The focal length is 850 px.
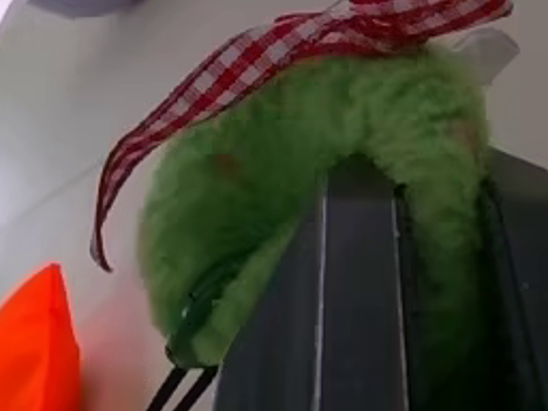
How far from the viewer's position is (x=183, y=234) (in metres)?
0.108

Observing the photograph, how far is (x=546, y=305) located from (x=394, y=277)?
1.2 centimetres

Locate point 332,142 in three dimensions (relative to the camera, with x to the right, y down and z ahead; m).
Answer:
(0.007, -0.007, 0.095)

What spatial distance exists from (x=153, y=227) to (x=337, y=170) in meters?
0.034

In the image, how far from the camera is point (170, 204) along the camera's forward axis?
0.108 metres

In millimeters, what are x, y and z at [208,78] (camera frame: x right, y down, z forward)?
(-8, -16, 104)

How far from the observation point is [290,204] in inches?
4.02

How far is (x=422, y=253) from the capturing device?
0.253 feet

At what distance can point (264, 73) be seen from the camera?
0.328 feet

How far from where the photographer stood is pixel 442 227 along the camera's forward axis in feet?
0.255

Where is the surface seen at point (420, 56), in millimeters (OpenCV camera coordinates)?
(16, -16, 89)

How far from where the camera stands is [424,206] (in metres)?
0.079

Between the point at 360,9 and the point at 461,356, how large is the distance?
4.0 cm

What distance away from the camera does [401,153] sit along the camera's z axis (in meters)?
0.084

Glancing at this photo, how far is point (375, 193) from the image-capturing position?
77mm
